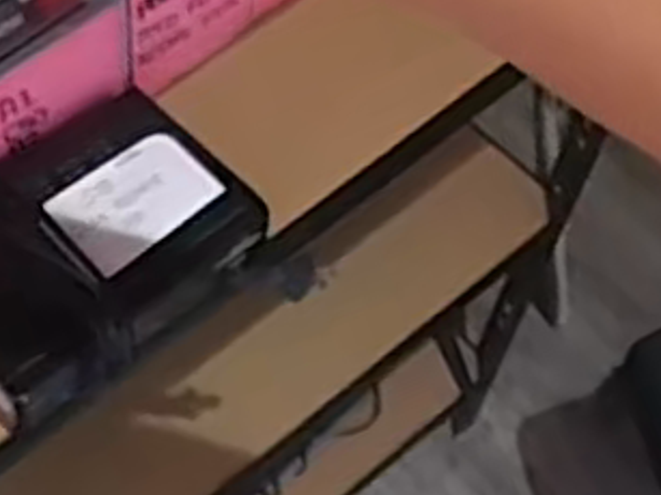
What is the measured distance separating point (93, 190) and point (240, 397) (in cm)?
39.7

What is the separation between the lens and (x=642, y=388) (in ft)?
3.646

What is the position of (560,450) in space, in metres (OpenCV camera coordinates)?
(0.266, 0.236, 1.616)

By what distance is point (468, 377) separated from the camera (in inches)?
57.06

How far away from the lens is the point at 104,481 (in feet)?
3.342

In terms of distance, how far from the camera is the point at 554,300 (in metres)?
1.620

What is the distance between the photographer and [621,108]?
33.5cm

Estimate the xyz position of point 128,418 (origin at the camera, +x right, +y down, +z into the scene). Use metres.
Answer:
(-0.157, 0.133, 1.052)

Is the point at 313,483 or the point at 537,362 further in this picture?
the point at 537,362

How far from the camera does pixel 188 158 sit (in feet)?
2.346

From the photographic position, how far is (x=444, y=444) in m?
1.582

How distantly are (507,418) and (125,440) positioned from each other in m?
0.676

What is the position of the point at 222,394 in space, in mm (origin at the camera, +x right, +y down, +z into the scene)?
(-84, 115, 1063)

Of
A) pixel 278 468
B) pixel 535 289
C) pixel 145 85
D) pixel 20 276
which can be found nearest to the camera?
pixel 20 276

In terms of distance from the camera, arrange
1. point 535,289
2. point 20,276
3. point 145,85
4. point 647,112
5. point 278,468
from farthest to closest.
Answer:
point 535,289, point 278,468, point 145,85, point 20,276, point 647,112

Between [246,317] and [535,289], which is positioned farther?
[535,289]

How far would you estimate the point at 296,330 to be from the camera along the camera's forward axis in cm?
108.6

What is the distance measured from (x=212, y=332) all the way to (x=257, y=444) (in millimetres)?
103

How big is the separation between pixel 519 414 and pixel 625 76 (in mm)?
1322

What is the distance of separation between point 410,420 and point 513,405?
0.243 meters

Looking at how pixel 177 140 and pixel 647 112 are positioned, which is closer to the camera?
pixel 647 112

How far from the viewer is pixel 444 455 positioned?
5.153 ft

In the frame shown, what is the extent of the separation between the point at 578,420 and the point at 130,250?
1.033 m
